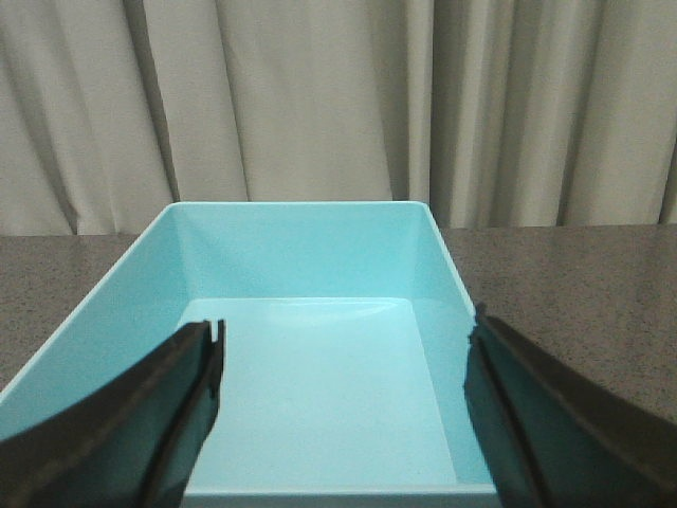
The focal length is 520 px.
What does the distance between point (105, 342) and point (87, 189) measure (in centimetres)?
37.0

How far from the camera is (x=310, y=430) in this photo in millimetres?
358

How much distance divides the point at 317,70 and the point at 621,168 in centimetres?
40.8

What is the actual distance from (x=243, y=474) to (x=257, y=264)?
0.21 meters

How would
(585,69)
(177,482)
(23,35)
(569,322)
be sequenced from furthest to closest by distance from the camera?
(585,69)
(23,35)
(569,322)
(177,482)

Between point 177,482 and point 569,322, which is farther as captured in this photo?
point 569,322

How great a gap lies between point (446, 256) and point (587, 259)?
0.30 meters

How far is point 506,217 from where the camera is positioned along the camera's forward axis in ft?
2.36

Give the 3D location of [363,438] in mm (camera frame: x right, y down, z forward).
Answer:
(16, 140, 350)

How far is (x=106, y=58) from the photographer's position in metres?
0.58

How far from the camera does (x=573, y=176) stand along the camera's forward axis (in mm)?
701

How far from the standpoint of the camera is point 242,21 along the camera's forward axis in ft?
1.95

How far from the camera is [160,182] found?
644mm

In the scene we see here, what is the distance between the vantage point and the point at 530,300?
0.51m

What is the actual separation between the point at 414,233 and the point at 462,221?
9.55 inches

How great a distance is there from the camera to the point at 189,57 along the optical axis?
0.57 metres

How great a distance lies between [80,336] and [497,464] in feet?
0.94

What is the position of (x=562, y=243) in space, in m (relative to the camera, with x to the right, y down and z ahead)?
(0.268, 0.016, 0.627)

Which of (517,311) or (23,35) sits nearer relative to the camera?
(517,311)

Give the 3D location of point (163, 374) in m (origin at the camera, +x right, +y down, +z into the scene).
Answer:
(-0.029, 0.024, 0.086)

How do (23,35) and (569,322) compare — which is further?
(23,35)

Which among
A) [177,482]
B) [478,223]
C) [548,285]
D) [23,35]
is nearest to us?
[177,482]

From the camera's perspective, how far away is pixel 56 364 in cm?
28.7
